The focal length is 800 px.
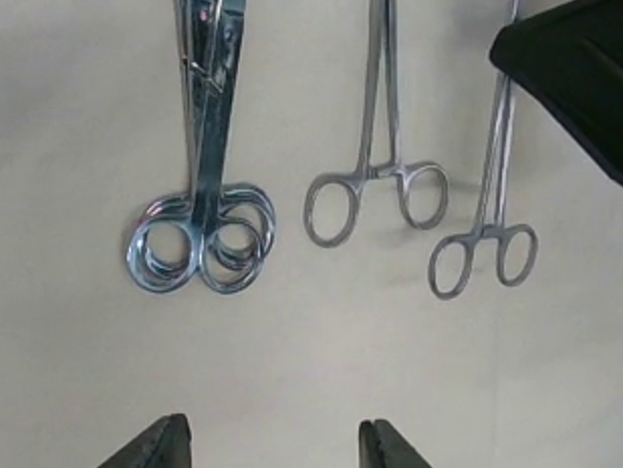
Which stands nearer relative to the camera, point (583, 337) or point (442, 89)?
point (442, 89)

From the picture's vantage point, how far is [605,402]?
44.1 cm

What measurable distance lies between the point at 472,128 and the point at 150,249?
0.491 feet

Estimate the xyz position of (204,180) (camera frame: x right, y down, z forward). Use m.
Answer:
(-0.037, -0.018, 0.281)

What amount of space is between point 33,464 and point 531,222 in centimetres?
24.3

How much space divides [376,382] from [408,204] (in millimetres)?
79

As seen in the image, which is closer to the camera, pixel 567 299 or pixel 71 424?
pixel 71 424

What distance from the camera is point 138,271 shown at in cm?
27.8

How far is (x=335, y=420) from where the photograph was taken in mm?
341

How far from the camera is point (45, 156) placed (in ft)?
0.84

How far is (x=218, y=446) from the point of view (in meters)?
0.31

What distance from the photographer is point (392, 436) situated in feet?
0.42

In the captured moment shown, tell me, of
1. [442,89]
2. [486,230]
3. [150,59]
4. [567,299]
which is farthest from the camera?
[567,299]

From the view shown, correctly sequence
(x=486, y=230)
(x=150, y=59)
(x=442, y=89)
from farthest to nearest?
(x=486, y=230), (x=442, y=89), (x=150, y=59)

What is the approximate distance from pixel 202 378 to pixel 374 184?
0.339 ft

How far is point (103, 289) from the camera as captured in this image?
0.27 m

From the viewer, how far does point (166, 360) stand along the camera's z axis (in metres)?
0.29

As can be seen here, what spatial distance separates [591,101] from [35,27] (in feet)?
0.57

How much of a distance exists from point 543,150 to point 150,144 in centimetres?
18.8

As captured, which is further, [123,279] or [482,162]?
[482,162]

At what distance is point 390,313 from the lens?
0.34m

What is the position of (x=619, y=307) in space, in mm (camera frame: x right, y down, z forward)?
(167, 40, 428)

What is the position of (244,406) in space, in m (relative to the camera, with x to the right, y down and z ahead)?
(-0.027, 0.070, 0.314)
